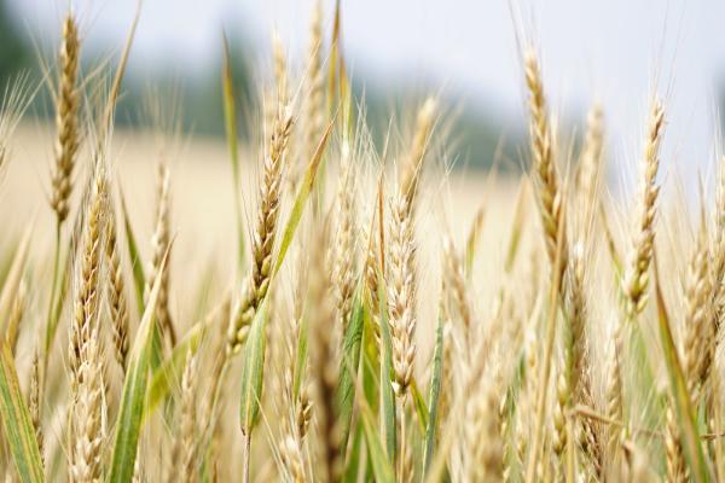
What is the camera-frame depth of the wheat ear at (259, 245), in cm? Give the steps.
Edges: (289, 106), (240, 347)
Physical size across the view ≈ 9.3 cm
Apparent size = √((289 - 240)² + (347 - 106)²) = 246 px
Focal length ≈ 1870 px
Depth = focal length × physical size / apparent size = 1870 × 9.3 / 246 = 70.7 cm
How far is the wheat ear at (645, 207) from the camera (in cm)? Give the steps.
Edges: (661, 105), (632, 317)
Physical size across the view ≈ 8.1 cm
Apparent size = √((661 - 632)² + (317 - 105)²) = 214 px
Depth = focal length × physical size / apparent size = 1870 × 8.1 / 214 = 70.8 cm
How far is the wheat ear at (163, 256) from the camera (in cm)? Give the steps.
Edges: (160, 162), (167, 344)
Physical size across the view ≈ 7.6 cm
Apparent size = √((167 - 160)² + (344 - 162)²) = 182 px
Depth = focal length × physical size / apparent size = 1870 × 7.6 / 182 = 78.1 cm
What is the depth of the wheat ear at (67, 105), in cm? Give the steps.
Edges: (73, 14), (61, 223)
Physical size across the view ≈ 8.7 cm
Apparent size = √((73 - 61)² + (223 - 14)²) = 209 px
Depth = focal length × physical size / apparent size = 1870 × 8.7 / 209 = 77.8 cm
